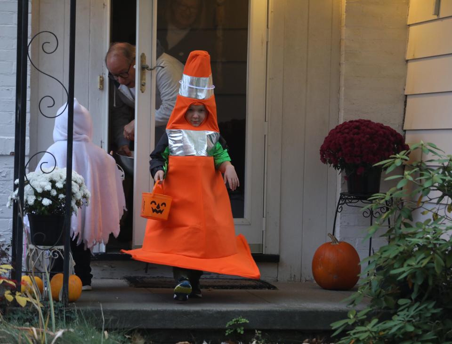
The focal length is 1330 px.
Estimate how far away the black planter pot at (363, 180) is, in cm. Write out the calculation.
Opposite edges: (345, 178), (380, 178)
Actual size ≈ 27.6 cm
Size in the image = 380 - 345 = 35 px
Depth = focal length · actual size / size in the image = 1330 · 27.6 / 35 = 1048.8 cm
